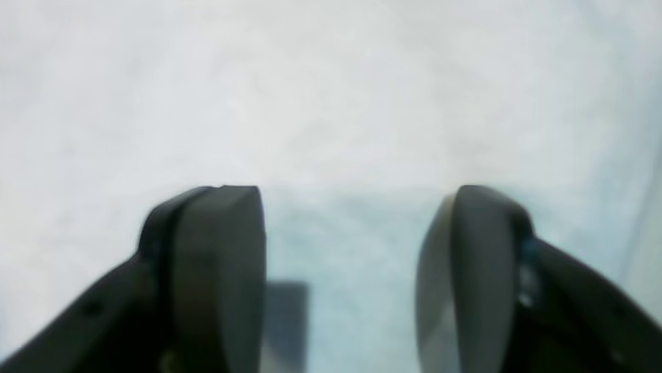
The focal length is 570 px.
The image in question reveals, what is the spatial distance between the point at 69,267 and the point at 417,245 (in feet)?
0.25

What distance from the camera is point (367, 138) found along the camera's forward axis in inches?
5.42

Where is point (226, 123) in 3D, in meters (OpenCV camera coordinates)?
(-0.024, -0.014, 0.137)

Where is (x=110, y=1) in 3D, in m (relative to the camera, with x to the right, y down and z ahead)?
(-0.048, -0.040, 0.137)

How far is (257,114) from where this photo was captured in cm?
13.8

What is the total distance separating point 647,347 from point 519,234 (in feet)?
0.08

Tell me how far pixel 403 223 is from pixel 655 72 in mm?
74

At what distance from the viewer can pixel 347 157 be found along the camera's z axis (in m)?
0.14

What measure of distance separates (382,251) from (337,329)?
0.02m

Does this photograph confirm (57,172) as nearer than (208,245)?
No

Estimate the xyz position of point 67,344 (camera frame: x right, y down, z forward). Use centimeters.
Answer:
(-3.3, 2.0, 7.3)

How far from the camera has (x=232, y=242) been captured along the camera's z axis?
9.0 cm

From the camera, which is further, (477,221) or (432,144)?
(432,144)

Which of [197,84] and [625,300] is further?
[197,84]

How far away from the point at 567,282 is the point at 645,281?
84 mm

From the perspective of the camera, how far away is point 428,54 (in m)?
0.14

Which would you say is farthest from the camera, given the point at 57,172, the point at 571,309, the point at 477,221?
the point at 57,172

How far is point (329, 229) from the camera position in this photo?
0.443 ft

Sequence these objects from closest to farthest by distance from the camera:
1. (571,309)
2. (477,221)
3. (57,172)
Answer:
(571,309) < (477,221) < (57,172)

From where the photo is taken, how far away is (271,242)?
0.14 metres

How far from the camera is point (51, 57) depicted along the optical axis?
137 millimetres

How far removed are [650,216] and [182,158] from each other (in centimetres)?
11.9

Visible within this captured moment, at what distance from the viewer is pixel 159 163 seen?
0.14 metres
